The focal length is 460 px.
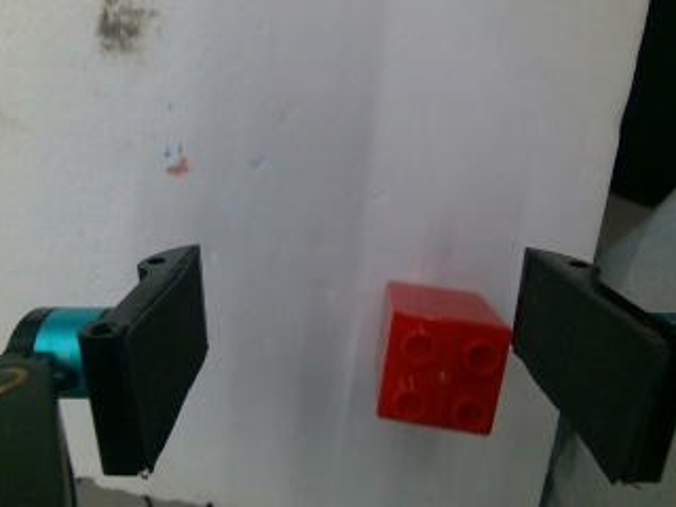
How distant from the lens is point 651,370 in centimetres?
6.7

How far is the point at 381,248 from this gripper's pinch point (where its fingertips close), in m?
0.05

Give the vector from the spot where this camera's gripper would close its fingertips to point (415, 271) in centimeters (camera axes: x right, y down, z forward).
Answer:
(2.2, -0.1, 4.5)

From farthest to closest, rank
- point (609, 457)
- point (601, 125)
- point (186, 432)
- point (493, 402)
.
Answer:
point (186, 432)
point (601, 125)
point (493, 402)
point (609, 457)

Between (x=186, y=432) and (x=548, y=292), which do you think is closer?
(x=548, y=292)

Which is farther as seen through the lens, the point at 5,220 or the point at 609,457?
the point at 5,220

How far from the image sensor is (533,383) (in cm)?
16.4

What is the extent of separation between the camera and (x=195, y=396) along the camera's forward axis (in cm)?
17.2

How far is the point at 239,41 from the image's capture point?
152 mm

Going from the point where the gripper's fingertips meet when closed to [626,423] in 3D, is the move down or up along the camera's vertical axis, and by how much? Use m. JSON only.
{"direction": "down", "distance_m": 0.018}

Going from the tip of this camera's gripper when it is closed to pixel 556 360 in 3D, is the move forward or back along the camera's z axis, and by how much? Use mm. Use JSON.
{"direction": "back", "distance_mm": 24}

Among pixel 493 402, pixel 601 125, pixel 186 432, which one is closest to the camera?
pixel 493 402

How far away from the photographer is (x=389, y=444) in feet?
0.56

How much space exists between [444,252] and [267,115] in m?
0.08

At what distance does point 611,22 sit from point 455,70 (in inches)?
1.94

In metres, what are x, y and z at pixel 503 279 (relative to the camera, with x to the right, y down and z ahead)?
(0.056, 0.009, 0.159)

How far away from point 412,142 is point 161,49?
9.2cm

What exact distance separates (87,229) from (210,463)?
101mm

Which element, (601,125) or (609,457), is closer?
(609,457)

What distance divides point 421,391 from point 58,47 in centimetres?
16.8

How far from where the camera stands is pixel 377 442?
17.0 centimetres

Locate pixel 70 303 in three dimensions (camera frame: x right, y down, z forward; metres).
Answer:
(-0.103, 0.019, 0.171)

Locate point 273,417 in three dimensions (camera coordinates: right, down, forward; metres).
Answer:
(-0.024, 0.061, 0.171)

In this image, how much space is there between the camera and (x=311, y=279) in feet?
0.53

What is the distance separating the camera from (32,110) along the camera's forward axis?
6.34 inches

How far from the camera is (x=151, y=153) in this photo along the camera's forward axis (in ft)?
0.52
